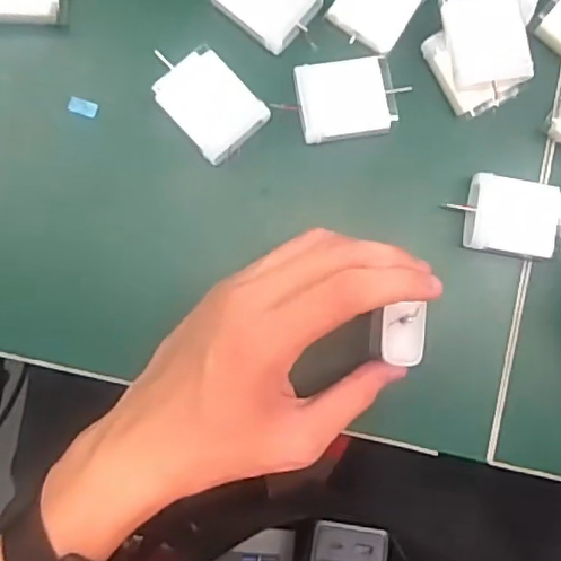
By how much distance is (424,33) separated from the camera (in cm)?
35.5

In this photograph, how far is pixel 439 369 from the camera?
0.366 meters

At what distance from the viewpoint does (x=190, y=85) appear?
0.347 m

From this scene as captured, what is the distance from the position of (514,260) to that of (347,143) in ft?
0.371

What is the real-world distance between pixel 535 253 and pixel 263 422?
16.8 centimetres

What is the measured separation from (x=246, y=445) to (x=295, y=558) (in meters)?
0.223

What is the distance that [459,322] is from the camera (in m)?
0.367

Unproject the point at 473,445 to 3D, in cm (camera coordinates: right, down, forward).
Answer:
(10.4, 8.7, 36.2)

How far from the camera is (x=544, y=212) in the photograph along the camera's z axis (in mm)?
347

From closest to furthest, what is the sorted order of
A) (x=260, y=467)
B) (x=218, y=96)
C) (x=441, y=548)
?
(x=260, y=467)
(x=218, y=96)
(x=441, y=548)

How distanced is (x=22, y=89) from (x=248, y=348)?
19.8 cm

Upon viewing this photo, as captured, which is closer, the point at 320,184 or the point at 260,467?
the point at 260,467

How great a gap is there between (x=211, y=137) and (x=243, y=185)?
0.032 meters

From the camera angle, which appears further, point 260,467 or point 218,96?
point 218,96

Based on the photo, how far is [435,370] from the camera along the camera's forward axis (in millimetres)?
367

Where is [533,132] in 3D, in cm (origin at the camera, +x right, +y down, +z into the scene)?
(14.4, -8.4, 36.1)

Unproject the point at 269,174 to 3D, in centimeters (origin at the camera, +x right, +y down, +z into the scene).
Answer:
(-0.6, -5.8, 36.0)

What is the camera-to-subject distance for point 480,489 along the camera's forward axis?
49.6 cm

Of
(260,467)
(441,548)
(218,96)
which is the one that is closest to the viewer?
(260,467)

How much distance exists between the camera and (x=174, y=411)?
0.308 metres

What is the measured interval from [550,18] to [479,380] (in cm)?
20.7

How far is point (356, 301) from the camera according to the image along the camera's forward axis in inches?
10.75

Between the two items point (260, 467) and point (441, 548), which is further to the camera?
point (441, 548)
